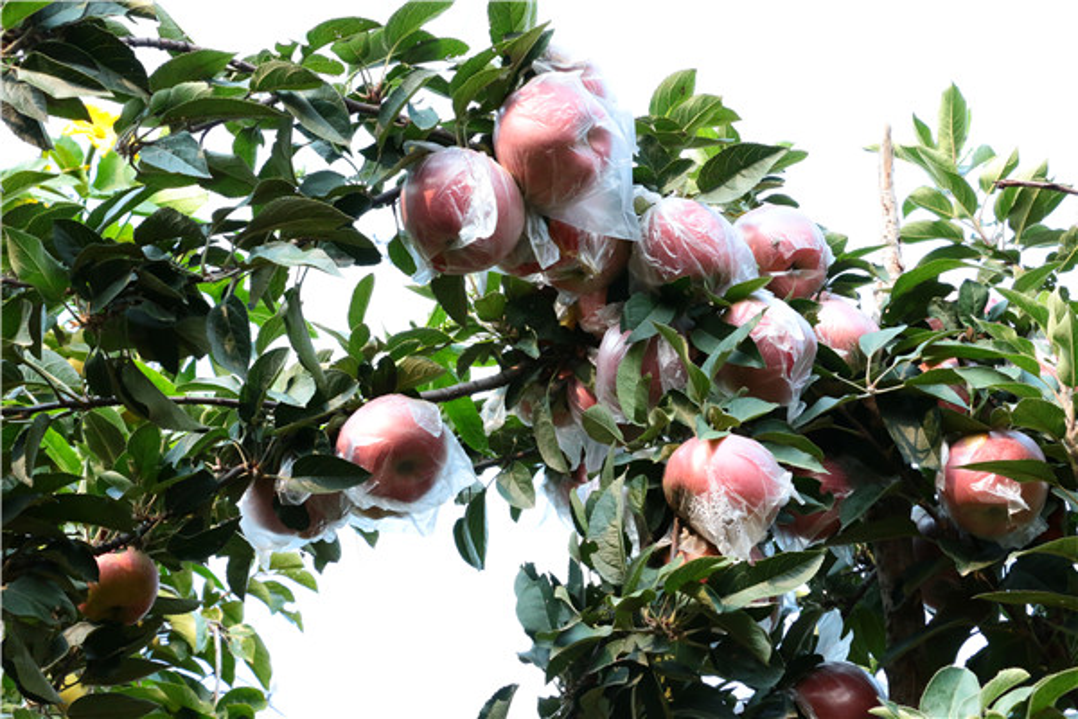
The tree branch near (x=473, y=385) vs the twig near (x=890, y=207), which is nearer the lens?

the tree branch

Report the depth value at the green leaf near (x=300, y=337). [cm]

approximately 120.6 centimetres

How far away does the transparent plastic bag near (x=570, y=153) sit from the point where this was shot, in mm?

approximately 1236 millimetres

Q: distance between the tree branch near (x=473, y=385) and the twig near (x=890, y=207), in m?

approximately 0.422 metres

